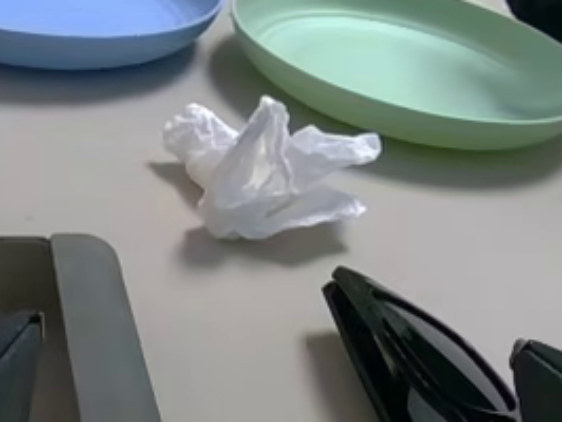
Find the depth of the black sunglasses at (x=438, y=418). [centimetres] A rough figure will do.
=> about 22 cm
What is the Euclidean distance between the spot at pixel (x=493, y=355) and the black sunglasses at (x=438, y=418)? [centimetres] A rough figure will do.
=> about 7 cm
what's the real distance the spot at pixel (x=30, y=336) to the spot at pixel (x=216, y=83)
[centimetres] A rough figure will do.
=> about 31 cm
Am I right that the spot at pixel (x=512, y=292) is closer to the camera than the spot at pixel (x=30, y=336), or not?
=> nope
Tell me how far into the scene the spot at pixel (x=520, y=273) sits, measured from the camera. [centimetres] A rough figure will do.
=> about 33 cm
camera to the spot at pixel (x=493, y=355) distance pls
[centimetres] A rough figure will do.
=> about 28 cm
What distance is the spot at pixel (x=362, y=24) from the camera at? [centimetres] A rough figure will do.
=> about 54 cm
